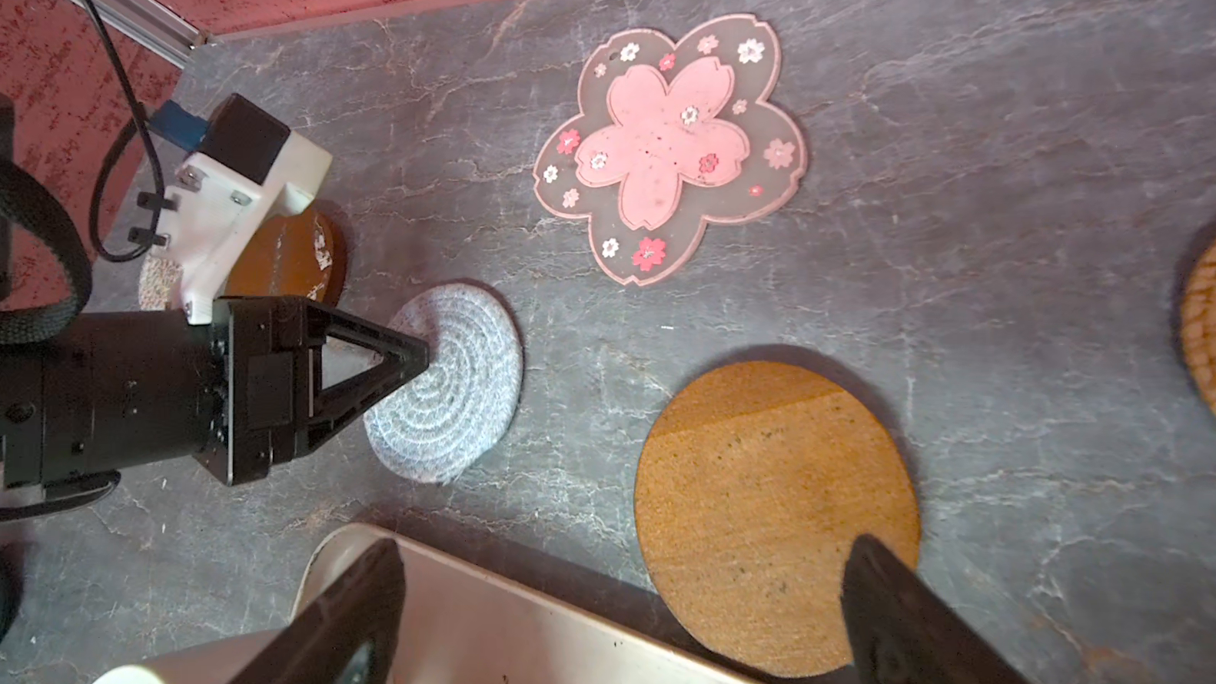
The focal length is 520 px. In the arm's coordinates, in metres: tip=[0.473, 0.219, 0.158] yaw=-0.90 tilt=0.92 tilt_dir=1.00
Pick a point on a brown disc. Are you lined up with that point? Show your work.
Brown disc: pixel (766, 508)
Where the gripper would land if it went straight down: (746, 541)
Gap right in the picture ~ 0.009 m
Gap up in the picture ~ 0.011 m
Picture right, in the arm's axes = (cos(yaw), sin(yaw)) = (cos(-0.90), sin(-0.90)) = (0.622, -0.783)
Picture up, in the arm's axes = (-sin(yaw), cos(yaw)) = (0.783, 0.622)
Move = gap right * picture right + gap up * picture up = 0.009 * (0.622, -0.783) + 0.011 * (0.783, 0.622) = (0.014, 0.000) m
New position = tip + move = (0.473, 0.219) + (0.014, 0.000) = (0.487, 0.219) m
Distance to move = sqrt(0.014**2 + 0.000**2) = 0.014 m
Lined up (within 0.02 m)? 0.014 < 0.02, so yes
